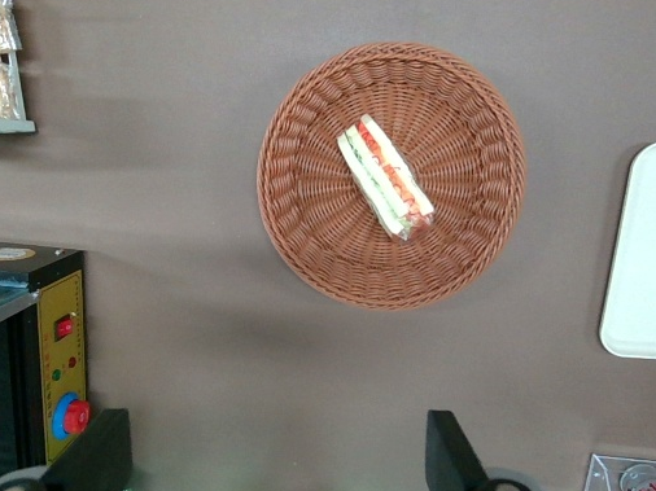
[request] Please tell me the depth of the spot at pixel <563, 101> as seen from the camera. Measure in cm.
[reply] 57.6cm
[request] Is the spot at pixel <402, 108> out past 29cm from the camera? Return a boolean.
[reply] true
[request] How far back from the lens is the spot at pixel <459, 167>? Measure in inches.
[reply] 23.1in
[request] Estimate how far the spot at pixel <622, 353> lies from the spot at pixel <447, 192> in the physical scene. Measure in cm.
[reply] 30.5cm
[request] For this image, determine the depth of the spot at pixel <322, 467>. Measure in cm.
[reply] 69.5cm
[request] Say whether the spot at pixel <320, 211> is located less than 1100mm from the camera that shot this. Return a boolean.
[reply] true
